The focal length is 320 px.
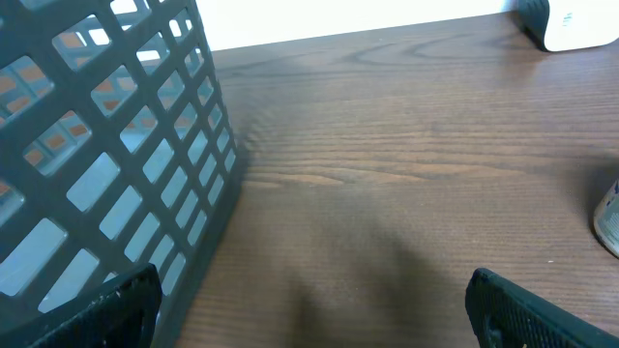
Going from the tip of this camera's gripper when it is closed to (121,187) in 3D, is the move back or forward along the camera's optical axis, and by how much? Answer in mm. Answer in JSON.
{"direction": "forward", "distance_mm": 55}

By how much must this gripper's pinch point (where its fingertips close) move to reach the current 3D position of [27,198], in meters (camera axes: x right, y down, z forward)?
(-0.098, -0.025, 0.013)

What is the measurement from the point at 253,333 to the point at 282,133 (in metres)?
0.222

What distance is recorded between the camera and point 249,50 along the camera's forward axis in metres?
0.557

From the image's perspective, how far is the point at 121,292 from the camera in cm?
8.1

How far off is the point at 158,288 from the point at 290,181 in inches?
8.55

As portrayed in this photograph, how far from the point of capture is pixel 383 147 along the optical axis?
1.074 ft

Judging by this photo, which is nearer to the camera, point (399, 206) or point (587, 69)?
point (399, 206)

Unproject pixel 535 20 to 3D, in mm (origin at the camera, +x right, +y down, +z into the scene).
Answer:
(296, -203, 411)

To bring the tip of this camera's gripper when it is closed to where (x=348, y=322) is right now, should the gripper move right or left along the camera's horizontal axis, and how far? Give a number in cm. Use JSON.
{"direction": "right", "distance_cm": 2.6}

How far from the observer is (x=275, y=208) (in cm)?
29.4

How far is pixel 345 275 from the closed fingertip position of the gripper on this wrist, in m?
0.151

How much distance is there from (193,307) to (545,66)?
46.3cm

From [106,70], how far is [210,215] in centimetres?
13.2

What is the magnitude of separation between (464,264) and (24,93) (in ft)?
1.430

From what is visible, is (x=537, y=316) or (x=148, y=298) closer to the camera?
(x=537, y=316)

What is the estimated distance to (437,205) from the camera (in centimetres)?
26.7

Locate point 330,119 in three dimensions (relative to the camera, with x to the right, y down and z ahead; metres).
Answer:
(0.022, -0.065, 0.375)

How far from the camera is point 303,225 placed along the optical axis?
27.6 centimetres

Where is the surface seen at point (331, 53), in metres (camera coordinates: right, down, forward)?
(0.031, -0.190, 0.493)

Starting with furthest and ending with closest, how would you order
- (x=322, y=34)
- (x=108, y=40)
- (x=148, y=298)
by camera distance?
(x=322, y=34), (x=108, y=40), (x=148, y=298)

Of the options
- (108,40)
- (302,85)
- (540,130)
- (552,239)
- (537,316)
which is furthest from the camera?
(302,85)

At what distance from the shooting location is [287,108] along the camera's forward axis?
16.01 inches

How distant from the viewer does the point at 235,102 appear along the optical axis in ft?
1.440

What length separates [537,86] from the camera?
35.5 cm

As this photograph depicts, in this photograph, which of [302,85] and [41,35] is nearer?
[41,35]

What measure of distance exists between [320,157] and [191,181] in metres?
0.152
